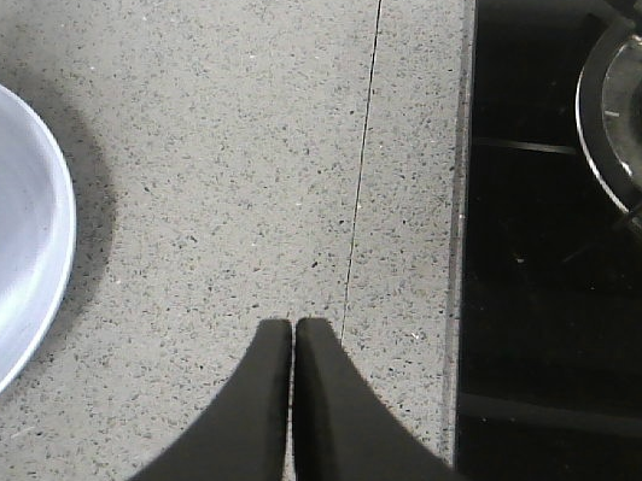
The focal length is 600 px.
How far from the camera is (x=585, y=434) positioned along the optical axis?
11.75 inches

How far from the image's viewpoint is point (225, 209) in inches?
13.32

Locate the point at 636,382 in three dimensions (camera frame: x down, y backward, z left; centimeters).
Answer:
(7.0, -30.6, -15.5)

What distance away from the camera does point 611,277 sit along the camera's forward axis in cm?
32.3

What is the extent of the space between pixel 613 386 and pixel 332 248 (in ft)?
0.508

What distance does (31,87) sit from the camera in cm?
36.4

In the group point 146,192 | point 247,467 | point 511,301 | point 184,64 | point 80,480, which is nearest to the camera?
point 247,467

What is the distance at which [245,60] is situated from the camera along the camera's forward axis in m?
0.370

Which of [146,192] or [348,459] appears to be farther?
[146,192]

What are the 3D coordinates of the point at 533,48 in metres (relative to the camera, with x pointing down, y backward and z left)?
(-0.119, -0.370, -0.131)

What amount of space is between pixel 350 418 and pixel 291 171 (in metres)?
0.273

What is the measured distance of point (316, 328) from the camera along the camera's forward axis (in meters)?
0.113

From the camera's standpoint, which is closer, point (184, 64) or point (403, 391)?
point (403, 391)

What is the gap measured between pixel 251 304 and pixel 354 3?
209mm

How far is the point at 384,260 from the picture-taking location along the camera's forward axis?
12.93 inches

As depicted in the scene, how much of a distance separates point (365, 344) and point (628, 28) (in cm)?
24.5

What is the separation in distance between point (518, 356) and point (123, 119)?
261 millimetres

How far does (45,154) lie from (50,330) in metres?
0.096

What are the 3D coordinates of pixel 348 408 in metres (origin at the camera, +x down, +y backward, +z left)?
(0.023, -0.084, -0.004)

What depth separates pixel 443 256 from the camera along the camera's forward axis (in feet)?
1.079

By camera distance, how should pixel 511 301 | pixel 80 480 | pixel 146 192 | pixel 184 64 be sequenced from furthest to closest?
pixel 184 64 → pixel 146 192 → pixel 511 301 → pixel 80 480

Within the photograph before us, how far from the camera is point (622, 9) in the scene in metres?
0.360

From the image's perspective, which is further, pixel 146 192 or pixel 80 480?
pixel 146 192
